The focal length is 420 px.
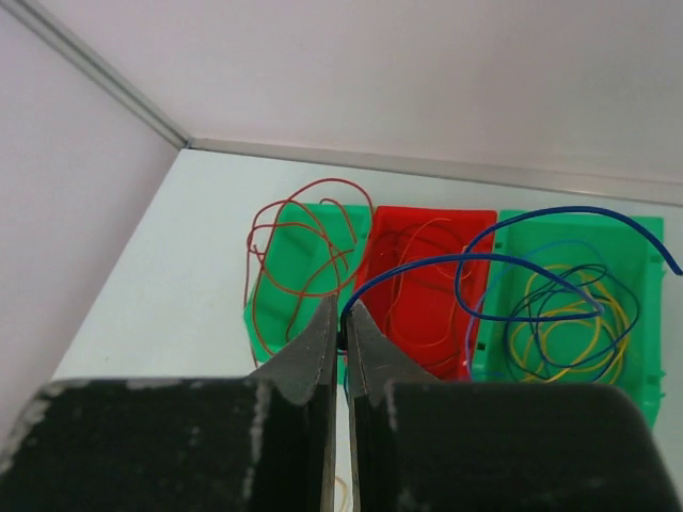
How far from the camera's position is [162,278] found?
64.7cm

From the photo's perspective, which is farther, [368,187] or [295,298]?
[368,187]

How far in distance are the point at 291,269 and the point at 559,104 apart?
1.061 ft

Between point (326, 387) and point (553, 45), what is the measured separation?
0.348m

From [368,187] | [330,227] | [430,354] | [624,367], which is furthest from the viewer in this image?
[368,187]

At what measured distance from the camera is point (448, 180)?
0.501 m

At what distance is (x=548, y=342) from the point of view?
0.377 m

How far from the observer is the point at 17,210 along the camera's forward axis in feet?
2.027

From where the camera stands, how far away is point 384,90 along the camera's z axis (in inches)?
17.49

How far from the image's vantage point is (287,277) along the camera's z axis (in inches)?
19.43

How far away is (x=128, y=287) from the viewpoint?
0.674m

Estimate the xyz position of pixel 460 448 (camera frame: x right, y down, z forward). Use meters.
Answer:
(0.009, 0.014, 0.031)

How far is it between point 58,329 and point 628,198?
0.843 meters

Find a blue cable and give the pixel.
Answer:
(576, 210)

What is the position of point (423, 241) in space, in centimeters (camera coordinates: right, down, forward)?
(8.0, -1.8, 43.7)

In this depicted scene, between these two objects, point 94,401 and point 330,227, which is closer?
point 94,401

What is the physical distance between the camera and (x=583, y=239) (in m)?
0.347

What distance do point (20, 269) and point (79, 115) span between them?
25.7 cm
